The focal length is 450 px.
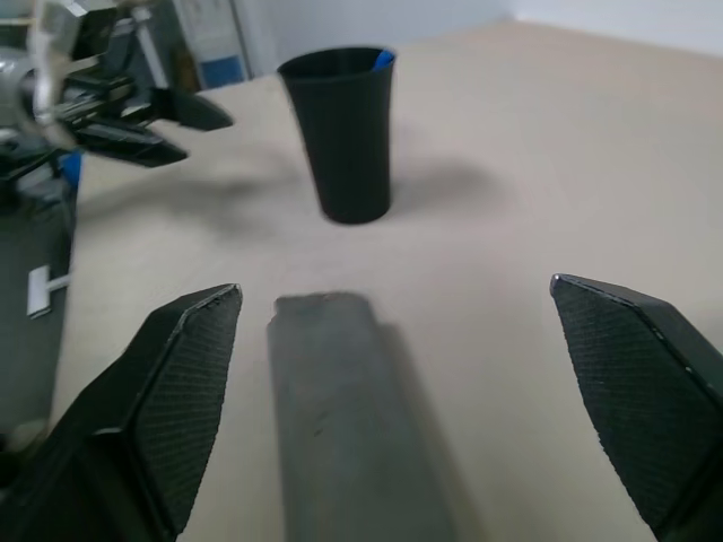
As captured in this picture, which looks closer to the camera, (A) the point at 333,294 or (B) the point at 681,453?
(B) the point at 681,453

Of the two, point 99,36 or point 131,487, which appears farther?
point 99,36

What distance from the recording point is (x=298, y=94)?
28.4 centimetres

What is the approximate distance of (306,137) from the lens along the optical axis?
1.020 feet

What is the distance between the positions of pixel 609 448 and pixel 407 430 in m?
0.113

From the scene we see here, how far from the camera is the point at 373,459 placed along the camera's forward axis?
175 mm

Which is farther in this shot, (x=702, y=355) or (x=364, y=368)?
(x=364, y=368)

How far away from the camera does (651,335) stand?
2.68 inches

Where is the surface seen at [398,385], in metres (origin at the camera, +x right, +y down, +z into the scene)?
(0.020, 0.053, 0.206)

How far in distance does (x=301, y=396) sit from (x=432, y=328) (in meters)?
0.084

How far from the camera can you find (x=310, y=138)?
0.309m

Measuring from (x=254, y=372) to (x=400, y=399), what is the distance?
0.275 feet

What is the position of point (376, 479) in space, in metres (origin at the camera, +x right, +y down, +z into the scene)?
(0.008, 0.079, 0.168)

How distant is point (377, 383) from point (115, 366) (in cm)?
15.0

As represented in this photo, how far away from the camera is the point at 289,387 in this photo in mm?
204

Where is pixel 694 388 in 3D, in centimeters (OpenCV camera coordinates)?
(4.6, 1.6, 6.1)

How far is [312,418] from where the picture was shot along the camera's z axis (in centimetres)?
19.0

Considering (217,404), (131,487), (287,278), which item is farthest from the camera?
(287,278)

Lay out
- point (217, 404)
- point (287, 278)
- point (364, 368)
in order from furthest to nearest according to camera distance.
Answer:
point (287, 278), point (364, 368), point (217, 404)

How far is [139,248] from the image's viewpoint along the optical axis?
1.169 feet

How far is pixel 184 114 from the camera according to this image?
0.380m

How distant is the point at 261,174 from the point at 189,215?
0.078 m

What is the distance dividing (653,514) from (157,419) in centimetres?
7.5
